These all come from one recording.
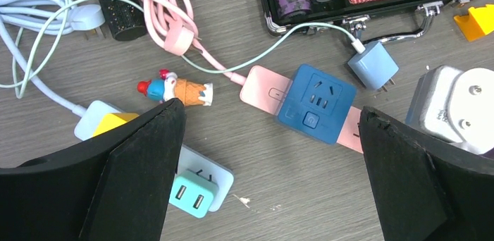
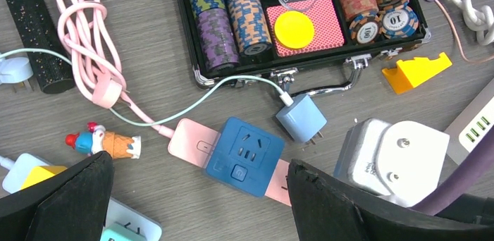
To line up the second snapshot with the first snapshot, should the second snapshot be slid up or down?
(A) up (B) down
(A)
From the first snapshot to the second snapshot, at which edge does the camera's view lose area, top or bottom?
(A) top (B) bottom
(B)
